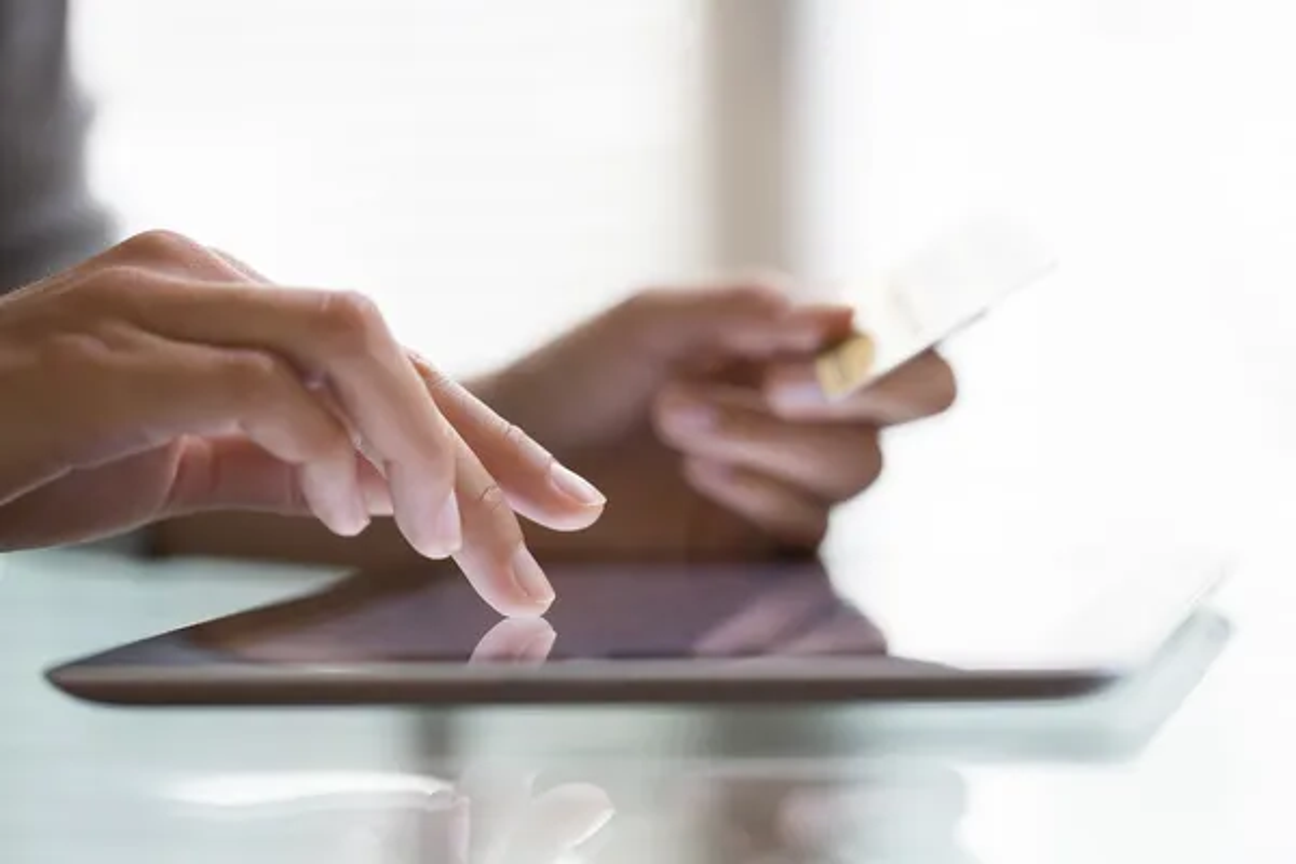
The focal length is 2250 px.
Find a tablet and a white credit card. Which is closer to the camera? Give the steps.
Tablet: at (681, 636), depth ≈ 50.1 cm
White credit card: at (932, 299), depth ≈ 62.2 cm
Compare the depths: 50.1 < 62.2
Closer to the camera: tablet
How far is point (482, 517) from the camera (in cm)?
51.0
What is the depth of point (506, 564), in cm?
51.0
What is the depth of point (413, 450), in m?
0.499
